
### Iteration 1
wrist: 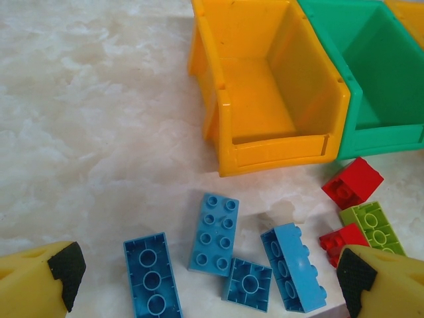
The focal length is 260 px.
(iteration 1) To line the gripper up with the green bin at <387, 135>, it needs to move 18.3 cm right.
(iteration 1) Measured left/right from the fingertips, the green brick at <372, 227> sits 15.0 cm right.

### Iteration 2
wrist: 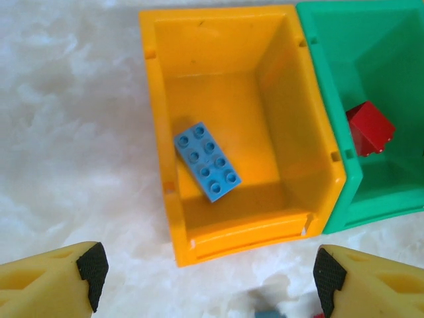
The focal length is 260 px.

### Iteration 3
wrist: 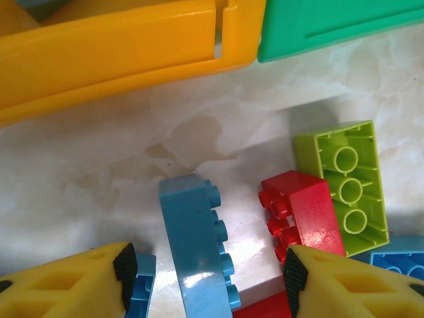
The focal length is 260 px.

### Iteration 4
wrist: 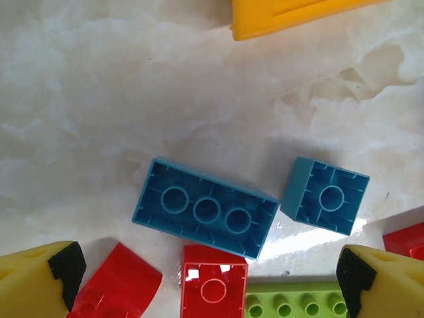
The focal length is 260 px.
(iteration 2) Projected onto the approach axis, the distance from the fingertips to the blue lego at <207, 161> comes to 12.8 cm.
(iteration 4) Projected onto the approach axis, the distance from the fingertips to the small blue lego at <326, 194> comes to 4.6 cm.
